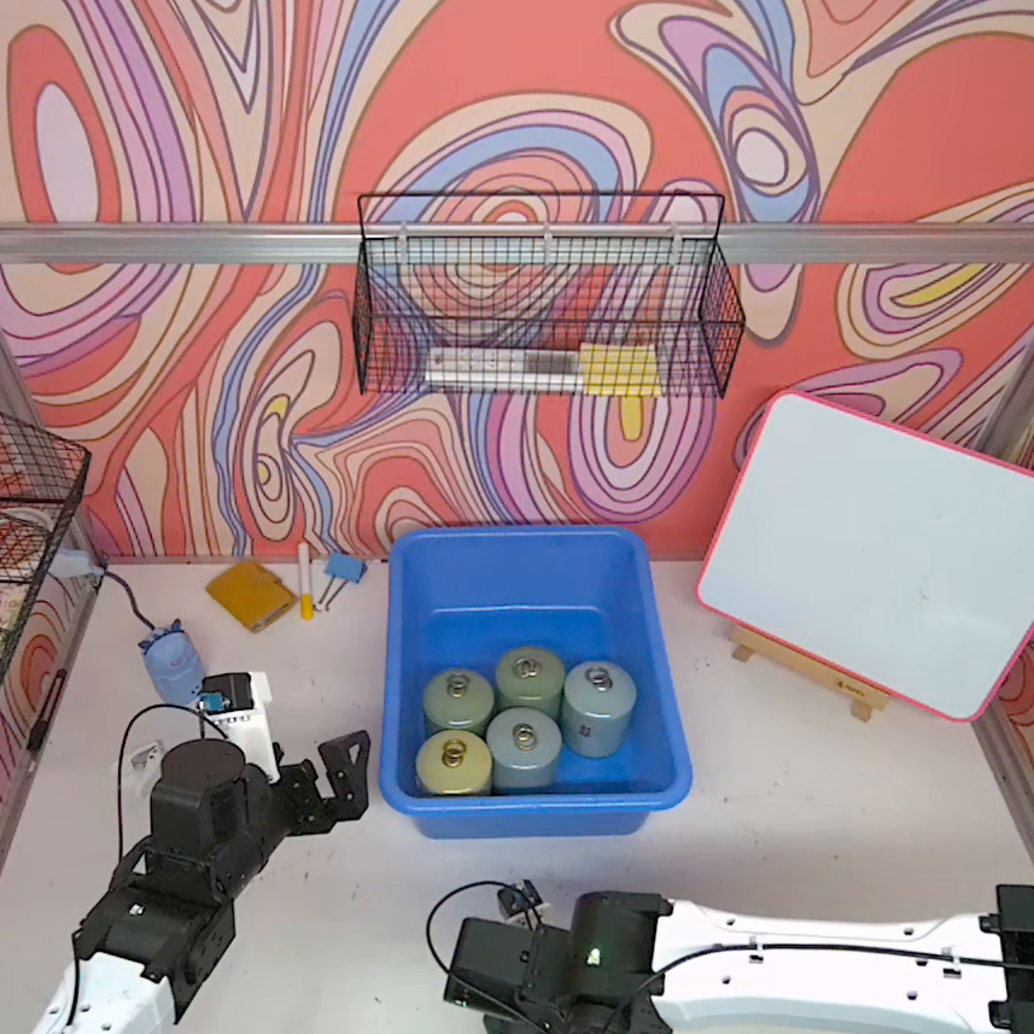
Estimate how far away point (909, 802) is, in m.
0.998
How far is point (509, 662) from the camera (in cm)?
99.4
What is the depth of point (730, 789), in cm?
100.2
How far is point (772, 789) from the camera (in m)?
1.000
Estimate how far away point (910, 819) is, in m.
0.982
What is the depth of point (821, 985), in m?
0.468
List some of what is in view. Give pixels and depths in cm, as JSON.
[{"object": "blue-grey tea canister", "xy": [524, 745], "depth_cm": 92.7}, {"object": "small blue clip", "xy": [342, 567], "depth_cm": 121.4}, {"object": "wooden whiteboard stand", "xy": [747, 644], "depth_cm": 108.0}, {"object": "yellow sticky note pad", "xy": [255, 597], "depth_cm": 117.5}, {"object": "blue plastic basket", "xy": [456, 599], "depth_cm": 114.8}, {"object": "pink framed whiteboard", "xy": [919, 590], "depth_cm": 97.4}]
